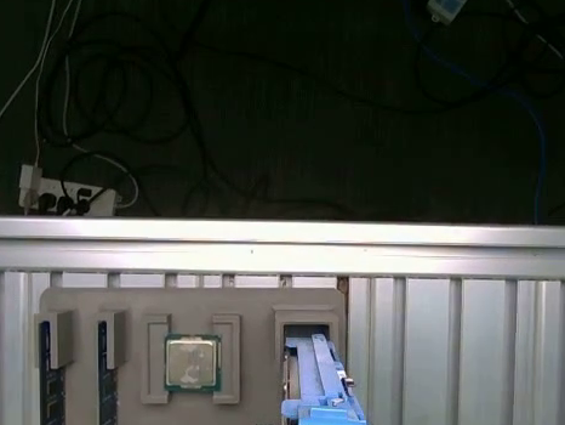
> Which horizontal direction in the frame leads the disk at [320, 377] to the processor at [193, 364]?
left
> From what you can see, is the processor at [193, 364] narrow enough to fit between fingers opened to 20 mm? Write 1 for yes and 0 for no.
0
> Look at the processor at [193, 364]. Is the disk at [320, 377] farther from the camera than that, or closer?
closer
